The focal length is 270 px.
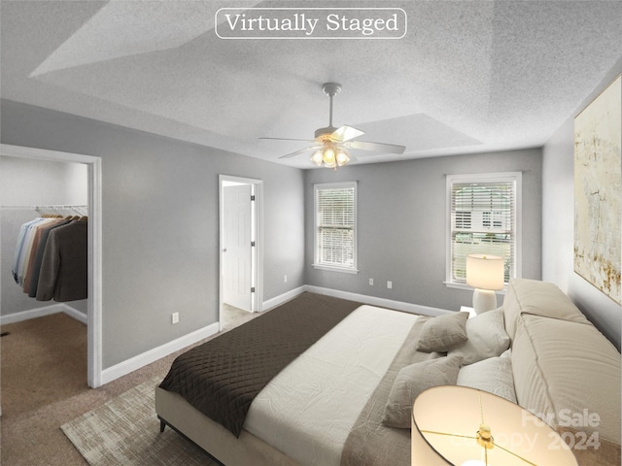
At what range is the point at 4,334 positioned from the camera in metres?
3.43

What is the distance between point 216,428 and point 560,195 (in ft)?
11.1

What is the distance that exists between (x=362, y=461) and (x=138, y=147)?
3180 mm

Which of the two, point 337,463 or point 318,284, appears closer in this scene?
point 337,463

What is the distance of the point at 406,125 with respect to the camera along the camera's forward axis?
115 inches

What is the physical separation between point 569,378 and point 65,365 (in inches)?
159

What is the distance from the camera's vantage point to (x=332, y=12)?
4.43 feet

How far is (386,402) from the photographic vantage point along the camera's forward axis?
1477 mm

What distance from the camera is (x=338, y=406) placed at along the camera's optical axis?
1468 mm

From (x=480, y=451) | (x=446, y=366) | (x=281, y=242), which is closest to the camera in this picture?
(x=480, y=451)

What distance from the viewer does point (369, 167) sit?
15.1ft

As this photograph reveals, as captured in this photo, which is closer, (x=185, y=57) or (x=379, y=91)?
(x=185, y=57)

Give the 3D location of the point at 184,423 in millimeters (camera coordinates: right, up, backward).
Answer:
(-826, -1243, -1776)

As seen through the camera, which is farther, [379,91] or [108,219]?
[108,219]

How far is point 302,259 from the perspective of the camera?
5.36 metres

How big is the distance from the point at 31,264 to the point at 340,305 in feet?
11.2

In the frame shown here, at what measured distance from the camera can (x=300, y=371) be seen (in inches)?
70.7

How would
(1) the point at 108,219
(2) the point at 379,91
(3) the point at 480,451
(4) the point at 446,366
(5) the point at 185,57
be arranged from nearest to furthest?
(3) the point at 480,451 < (4) the point at 446,366 < (5) the point at 185,57 < (2) the point at 379,91 < (1) the point at 108,219

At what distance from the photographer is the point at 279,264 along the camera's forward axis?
15.7ft

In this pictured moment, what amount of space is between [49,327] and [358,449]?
4.51 meters

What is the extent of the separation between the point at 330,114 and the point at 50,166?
450 centimetres

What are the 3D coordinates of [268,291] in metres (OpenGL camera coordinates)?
(-0.71, -0.99, -4.58)

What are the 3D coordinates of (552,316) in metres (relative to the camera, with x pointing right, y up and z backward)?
(1.43, -0.49, -1.62)
